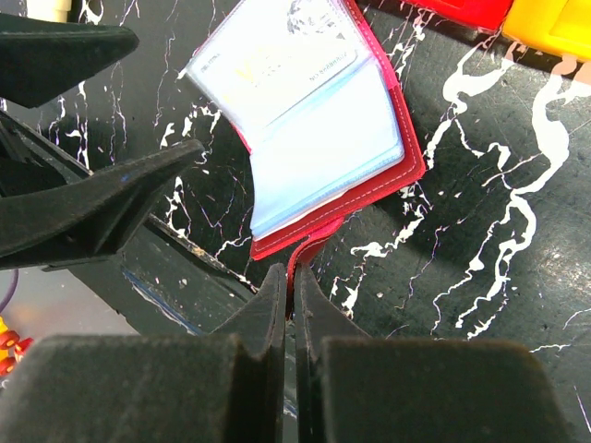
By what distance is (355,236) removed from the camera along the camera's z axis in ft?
0.737

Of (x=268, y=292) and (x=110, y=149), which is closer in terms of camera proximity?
(x=268, y=292)

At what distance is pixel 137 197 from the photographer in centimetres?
19.3

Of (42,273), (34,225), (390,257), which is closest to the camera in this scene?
(34,225)

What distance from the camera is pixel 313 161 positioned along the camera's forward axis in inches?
7.21

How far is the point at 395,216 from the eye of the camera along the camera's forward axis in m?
0.209

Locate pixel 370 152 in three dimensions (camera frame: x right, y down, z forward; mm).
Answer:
(33, -32, 160)

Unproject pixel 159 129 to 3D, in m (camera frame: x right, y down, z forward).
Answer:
(-0.107, -0.075, 0.281)

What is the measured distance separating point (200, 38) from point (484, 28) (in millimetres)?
177

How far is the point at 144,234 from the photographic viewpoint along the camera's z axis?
330 millimetres

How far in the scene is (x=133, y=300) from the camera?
36.0 centimetres

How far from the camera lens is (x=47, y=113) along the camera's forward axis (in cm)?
34.7

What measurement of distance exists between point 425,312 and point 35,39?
247 mm

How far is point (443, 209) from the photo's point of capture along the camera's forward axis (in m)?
0.195

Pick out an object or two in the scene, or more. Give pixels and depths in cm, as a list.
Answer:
- holder [370,176]: 16.0 cm

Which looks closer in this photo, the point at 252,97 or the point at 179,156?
the point at 179,156

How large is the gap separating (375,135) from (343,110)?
29 mm

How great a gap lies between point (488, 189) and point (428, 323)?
8.6 cm
